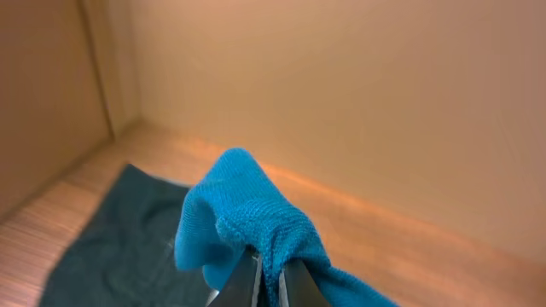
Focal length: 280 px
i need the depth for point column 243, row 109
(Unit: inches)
Around 26.1 inches.

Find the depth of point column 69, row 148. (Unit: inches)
Around 23.3 inches.

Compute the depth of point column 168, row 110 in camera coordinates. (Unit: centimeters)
Around 74.2 centimeters.

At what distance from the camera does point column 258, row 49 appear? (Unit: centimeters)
Around 55.4 centimeters.

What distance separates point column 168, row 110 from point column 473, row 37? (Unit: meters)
Around 0.677 meters.

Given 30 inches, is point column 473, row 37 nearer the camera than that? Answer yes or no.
Yes.

